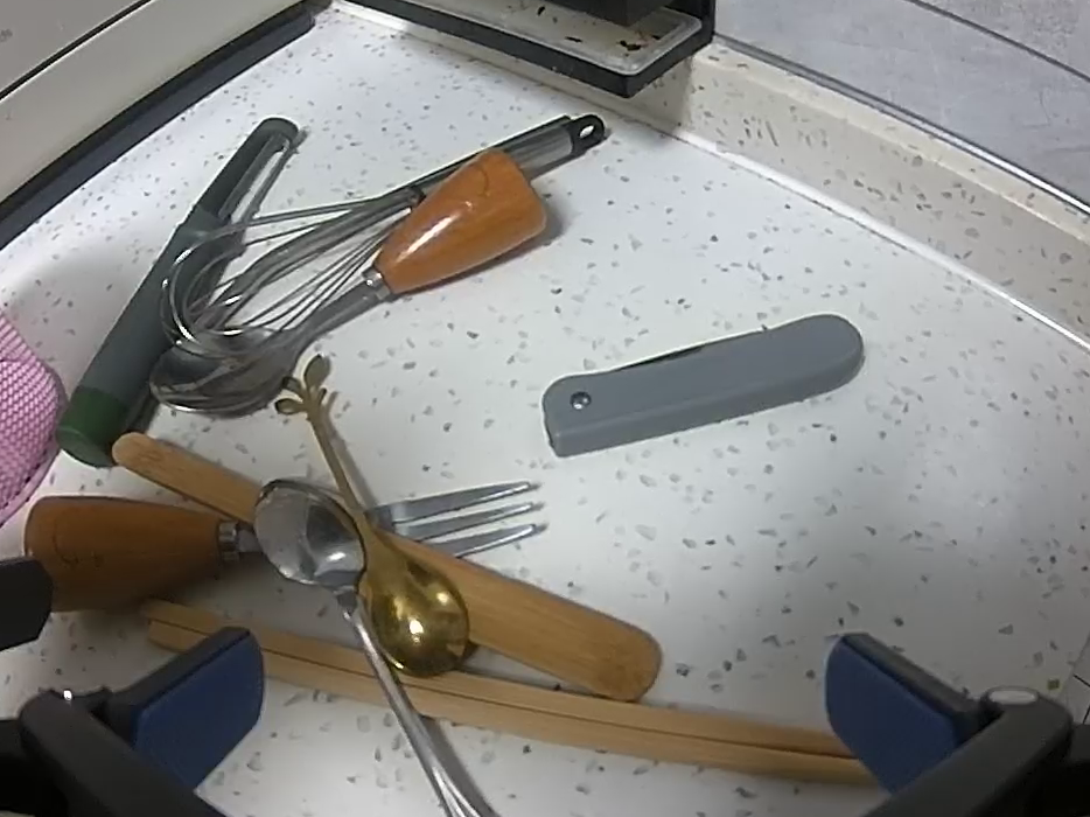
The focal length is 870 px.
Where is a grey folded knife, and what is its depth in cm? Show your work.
Location: (700, 382)
Opposite edges: (694, 345), (713, 424)
Apparent size = sqrt((713 - 694)^2 + (424 - 345)^2) = 81 px
Actual size ≈ 2.5 cm
Depth = focal length * actual size / apparent size = 870 * 2.5 / 81 = 26.9 cm
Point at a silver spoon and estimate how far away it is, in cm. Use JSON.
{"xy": [315, 539], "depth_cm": 22.8}
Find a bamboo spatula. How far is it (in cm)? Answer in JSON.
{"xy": [549, 615], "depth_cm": 22.2}
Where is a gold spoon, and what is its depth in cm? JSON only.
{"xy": [420, 609], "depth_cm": 21.9}
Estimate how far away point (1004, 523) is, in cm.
23.1
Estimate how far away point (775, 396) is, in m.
0.255
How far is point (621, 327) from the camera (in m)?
0.283
